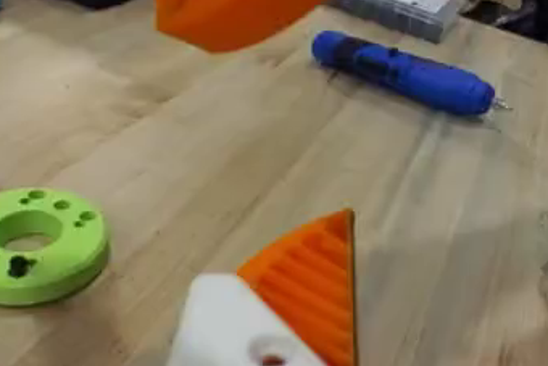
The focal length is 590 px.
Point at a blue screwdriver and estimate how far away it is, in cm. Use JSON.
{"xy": [444, 86], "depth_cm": 61.3}
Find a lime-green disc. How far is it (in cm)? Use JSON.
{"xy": [4, 276], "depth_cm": 31.9}
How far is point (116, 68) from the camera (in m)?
0.561
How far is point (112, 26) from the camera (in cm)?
63.0
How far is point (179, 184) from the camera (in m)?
0.445
